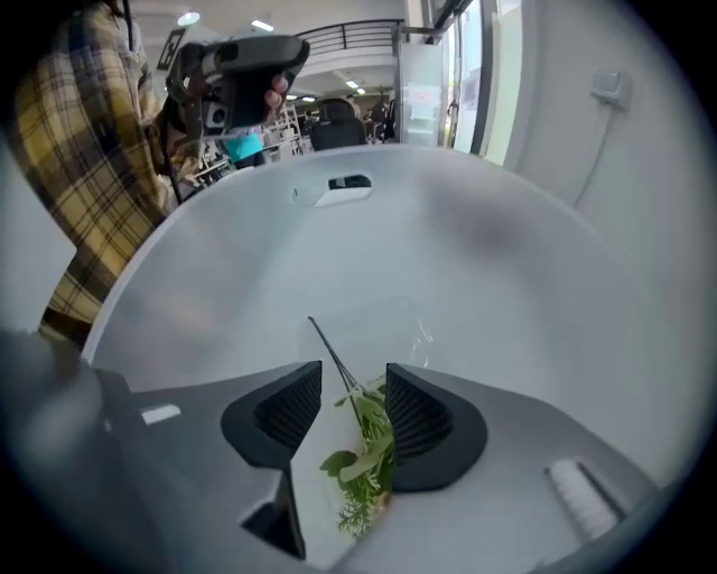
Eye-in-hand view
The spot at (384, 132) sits 3.4 m from the camera.
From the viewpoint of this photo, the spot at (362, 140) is 0.9 m away.
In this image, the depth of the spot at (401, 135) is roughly 2.3 m.
